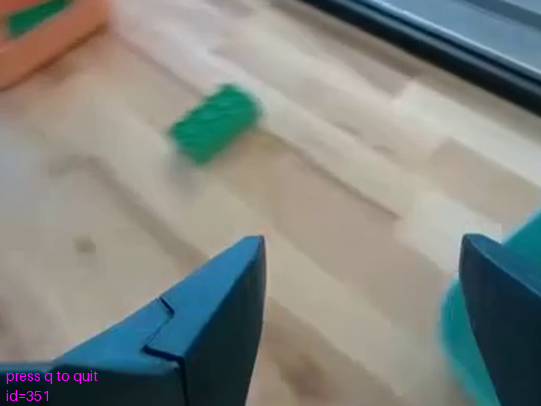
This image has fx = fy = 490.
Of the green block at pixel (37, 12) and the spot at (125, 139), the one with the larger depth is the green block at pixel (37, 12).
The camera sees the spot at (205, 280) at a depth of 8.4cm.
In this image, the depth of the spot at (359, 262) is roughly 30.2cm.
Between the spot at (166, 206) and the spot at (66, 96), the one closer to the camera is the spot at (166, 206).
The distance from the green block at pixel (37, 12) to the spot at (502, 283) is 51.0cm.
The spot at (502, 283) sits 8.3cm from the camera.
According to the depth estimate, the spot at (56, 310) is 33.0cm from the camera.
